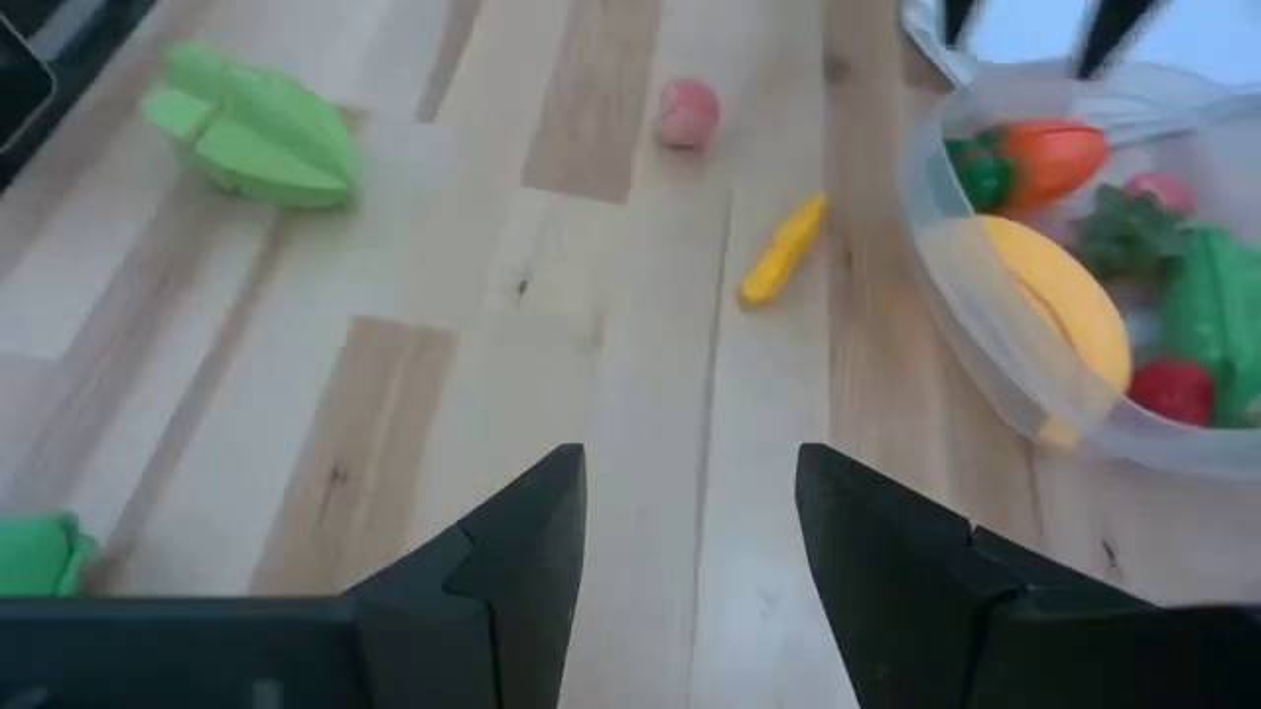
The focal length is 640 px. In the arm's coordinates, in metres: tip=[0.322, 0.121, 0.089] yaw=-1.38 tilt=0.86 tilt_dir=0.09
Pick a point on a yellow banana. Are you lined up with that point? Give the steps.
Yellow banana: at (769, 276)
Where the gripper would land if it went straight down: (625, 577)
Offset right in the image ≈ 0.056 m
Offset up in the image ≈ 0.114 m
Image right, in the arm's axes = (cos(yaw), sin(yaw)) = (cos(-1.38), sin(-1.38)) = (0.190, -0.982)
Image up, in the arm's axes = (-sin(yaw), cos(yaw)) = (0.982, 0.190)
Move = offset right × image right + offset up × image up = 0.056 × (0.190, -0.982) + 0.114 × (0.982, 0.190) = (0.123, -0.033) m
Goal = tip + move = (0.322, 0.121) + (0.123, -0.033) = (0.445, 0.088) m
Length of the move = √(0.123² + (-0.033)²) = 0.127 m
Lined up (within 0.02 m)? 0.127 ≥ 0.02, so no
